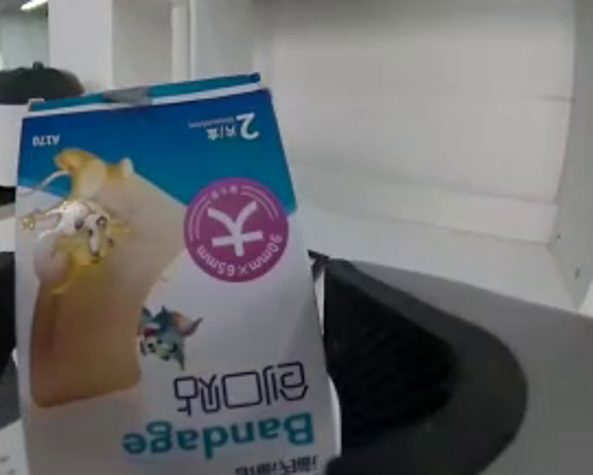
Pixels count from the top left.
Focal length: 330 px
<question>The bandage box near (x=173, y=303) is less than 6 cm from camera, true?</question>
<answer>No</answer>
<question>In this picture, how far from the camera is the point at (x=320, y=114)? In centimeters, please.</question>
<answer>Approximately 78.3 cm</answer>
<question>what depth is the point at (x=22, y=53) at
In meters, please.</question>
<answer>Approximately 3.862 m</answer>
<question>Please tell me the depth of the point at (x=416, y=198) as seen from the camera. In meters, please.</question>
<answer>Approximately 0.743 m</answer>
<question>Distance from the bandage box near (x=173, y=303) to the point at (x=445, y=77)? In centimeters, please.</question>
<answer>Approximately 72.8 cm</answer>
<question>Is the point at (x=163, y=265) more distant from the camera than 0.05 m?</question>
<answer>Yes</answer>
